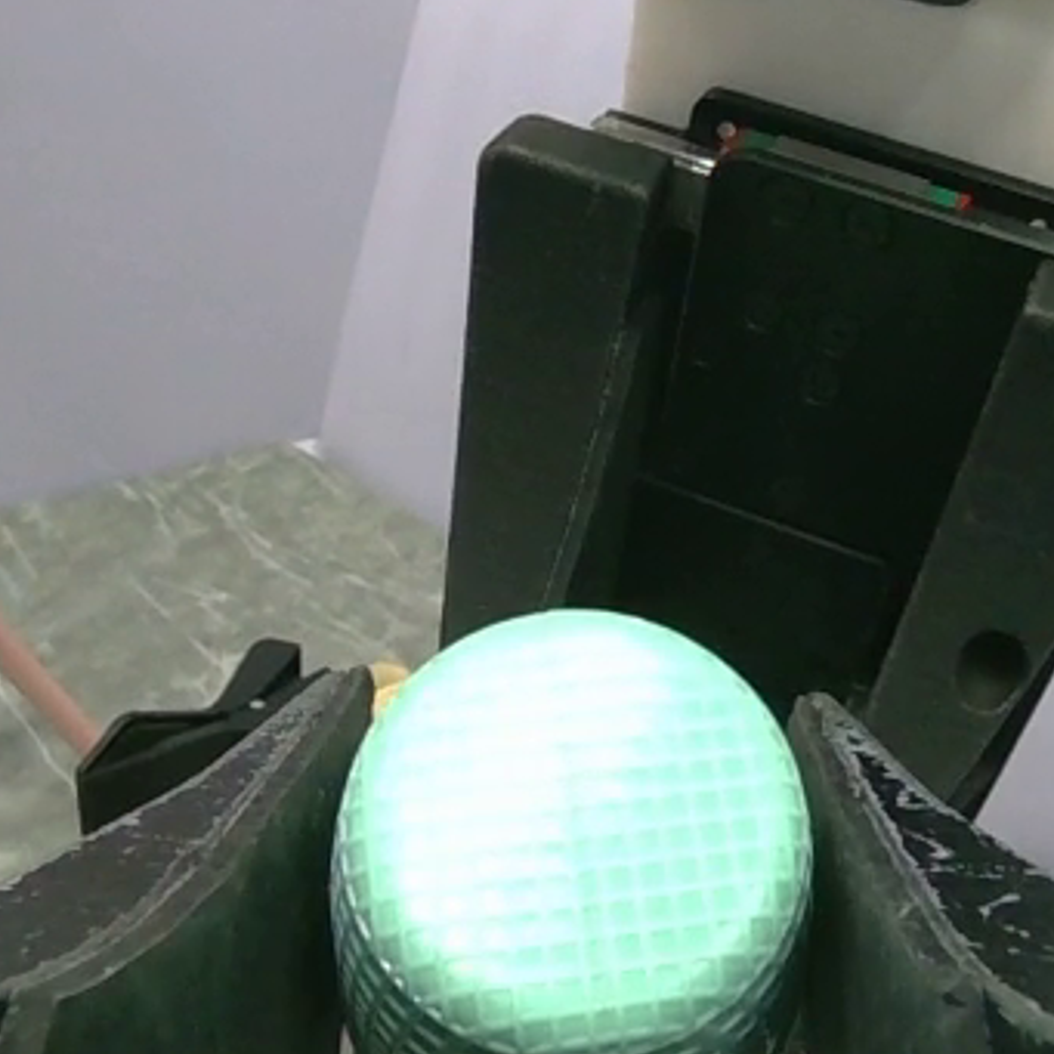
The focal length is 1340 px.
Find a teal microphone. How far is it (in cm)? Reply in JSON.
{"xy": [567, 888], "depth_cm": 9.6}
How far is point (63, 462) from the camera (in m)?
0.861
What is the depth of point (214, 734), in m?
0.364
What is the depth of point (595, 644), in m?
0.108
